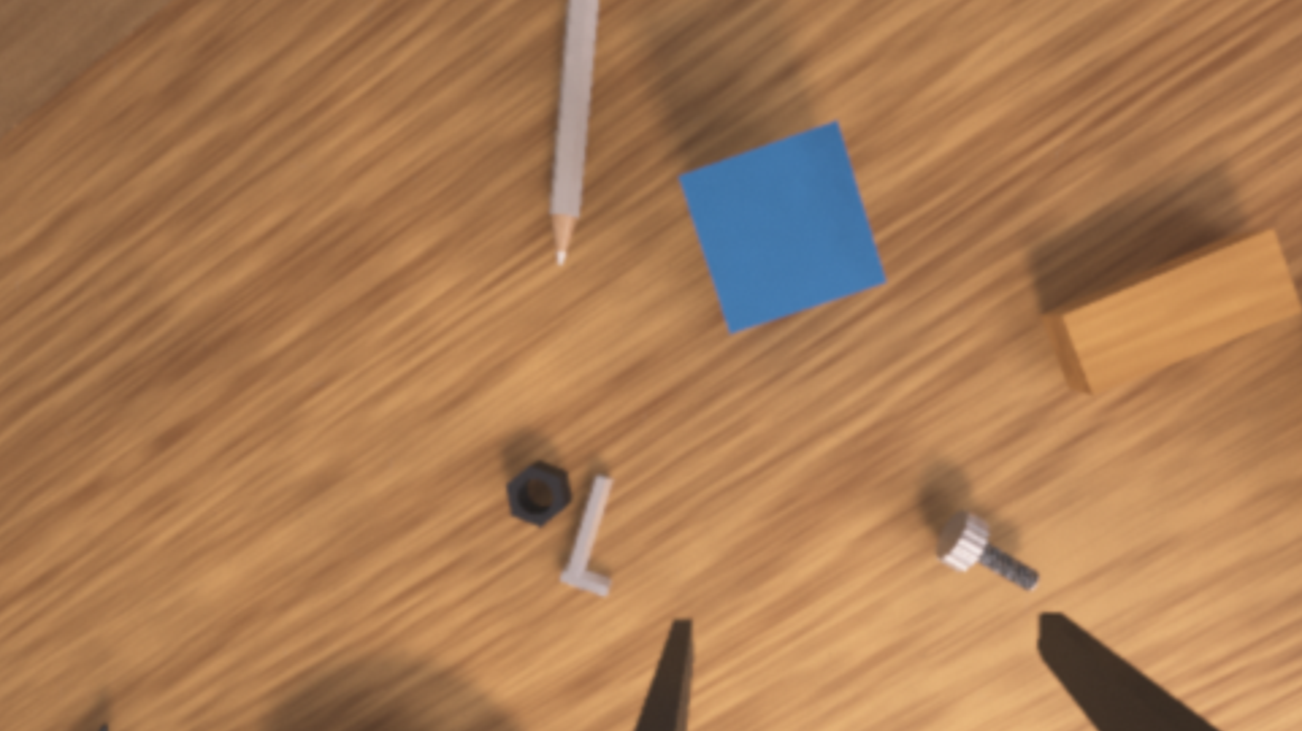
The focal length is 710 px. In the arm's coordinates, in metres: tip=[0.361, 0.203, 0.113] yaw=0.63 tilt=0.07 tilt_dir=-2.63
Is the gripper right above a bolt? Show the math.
Bolt: pixel (970, 545)
Going straight down, the gripper lands at: (830, 490)
Error right in the picture ≈ 0.044 m
Error up in the picture ≈ -0.013 m
Picture right, in the arm's axes = (cos(yaw), sin(yaw)) = (cos(0.63), sin(0.63)) = (0.808, 0.589)
Picture up, in the arm's axes = (-sin(yaw), cos(yaw)) = (-0.589, 0.808)
Move = error right × picture right + error up × picture up = 0.044 × (0.808, 0.589) + (-0.013) × (-0.589, 0.808) = (0.043, 0.015) m
New position = tip + move = (0.361, 0.203) + (0.043, 0.015) = (0.404, 0.218) m
Distance to move = √(0.043² + 0.015²) = 0.046 m
Lined up (within 0.02 m)? 0.046 ≥ 0.02, so no
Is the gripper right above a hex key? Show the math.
Hex key: pixel (588, 537)
Going straight down, the gripper lands at: (830, 490)
Error right in the picture ≈ -0.084 m
Error up in the picture ≈ -0.015 m
Picture right, in the arm's axes = (cos(yaw), sin(yaw)) = (cos(0.63), sin(0.63)) = (0.808, 0.589)
Picture up, in the arm's axes = (-sin(yaw), cos(yaw)) = (-0.589, 0.808)
Move = error right × picture right + error up × picture up = -0.084 × (0.808, 0.589) + (-0.015) × (-0.589, 0.808) = (-0.059, -0.062) m
New position = tip + move = (0.361, 0.203) + (-0.059, -0.062) = (0.302, 0.141) m
Distance to move = √((-0.059)² + (-0.062)²) = 0.086 m
Lined up (within 0.02 m)? 0.086 ≥ 0.02, so no
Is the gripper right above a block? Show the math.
Block: pixel (783, 228)
Going straight down, the gripper lands at: (830, 490)
Error right in the picture ≈ -0.016 m
Error up in the picture ≈ 0.086 m
Picture right, in the arm's axes = (cos(yaw), sin(yaw)) = (cos(0.63), sin(0.63)) = (0.808, 0.589)
Picture up, in the arm's axes = (-sin(yaw), cos(yaw)) = (-0.589, 0.808)
Move = error right × picture right + error up × picture up = -0.016 × (0.808, 0.589) + 0.086 × (-0.589, 0.808) = (-0.064, 0.060) m
New position = tip + move = (0.361, 0.203) + (-0.064, 0.060) = (0.297, 0.263) m
Distance to move = √((-0.064)² + 0.060²) = 0.088 m
Lined up (within 0.02 m)? 0.088 ≥ 0.02, so no
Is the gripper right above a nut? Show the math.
Nut: pixel (523, 502)
Going straight down, the gripper lands at: (830, 490)
Error right in the picture ≈ -0.107 m
Error up in the picture ≈ -0.002 m
Picture right, in the arm's axes = (cos(yaw), sin(yaw)) = (cos(0.63), sin(0.63)) = (0.808, 0.589)
Picture up, in the arm's axes = (-sin(yaw), cos(yaw)) = (-0.589, 0.808)
Move = error right × picture right + error up × picture up = -0.107 × (0.808, 0.589) + (-0.002) × (-0.589, 0.808) = (-0.085, -0.065) m
New position = tip + move = (0.361, 0.203) + (-0.085, -0.065) = (0.276, 0.138) m
Distance to move = √((-0.085)² + (-0.065)²) = 0.107 m
Lined up (within 0.02 m)? 0.107 ≥ 0.02, so no
